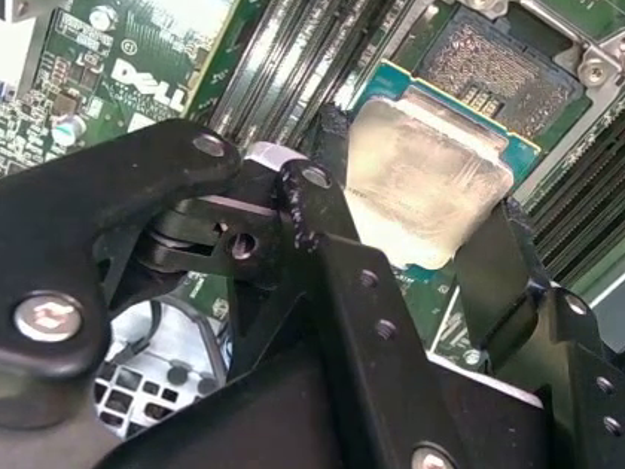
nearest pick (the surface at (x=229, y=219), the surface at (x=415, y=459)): surface at (x=415, y=459)
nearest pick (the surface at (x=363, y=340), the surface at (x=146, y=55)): surface at (x=363, y=340)
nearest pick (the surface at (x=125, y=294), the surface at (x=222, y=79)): surface at (x=125, y=294)
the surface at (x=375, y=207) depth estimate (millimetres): 150
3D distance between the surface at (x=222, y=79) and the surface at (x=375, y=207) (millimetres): 73
